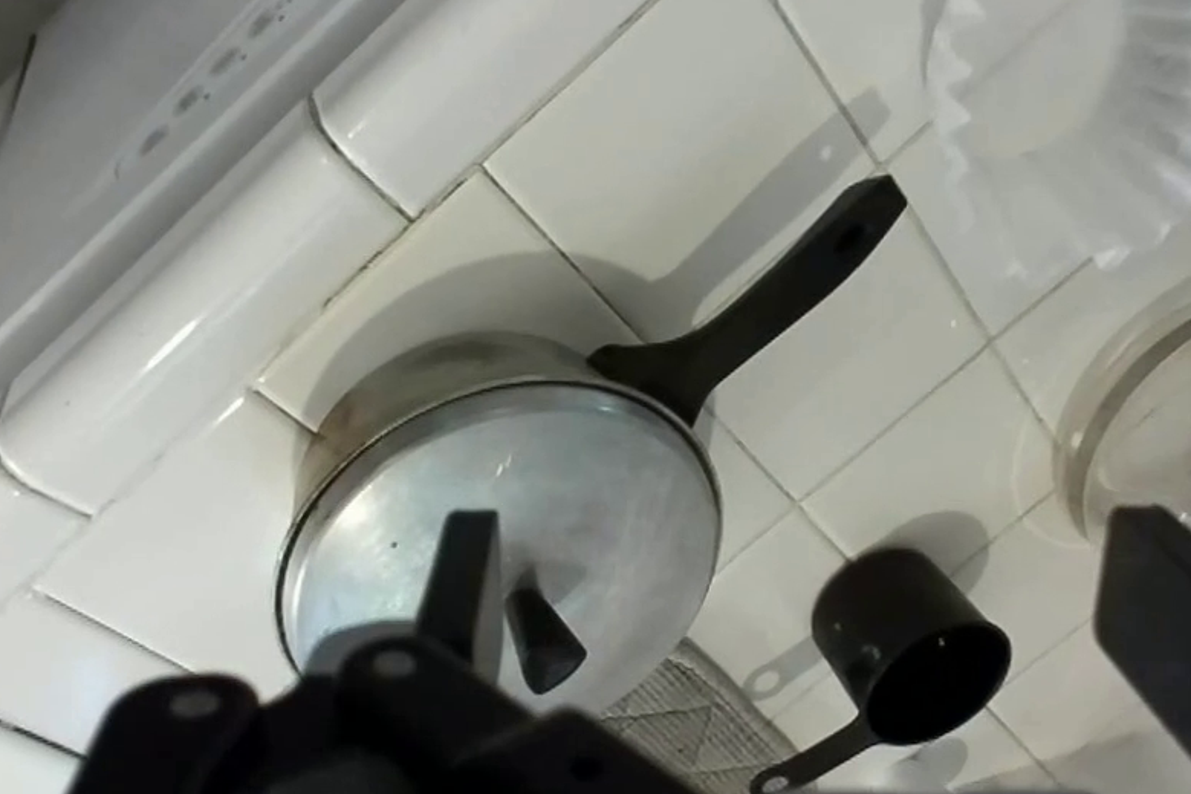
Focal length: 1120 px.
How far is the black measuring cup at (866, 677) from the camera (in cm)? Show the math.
Real span: about 8.0 cm
Edge pixels: (831, 577), (889, 744)
Span in the image = sqrt((889 - 831)^2 + (744 - 577)^2) = 177 px
Depth = focal length * real span / span in the image = 1120 * 8.0 / 177 = 50.6 cm
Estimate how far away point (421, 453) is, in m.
0.345
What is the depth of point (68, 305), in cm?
40.7
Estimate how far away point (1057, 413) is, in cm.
53.4
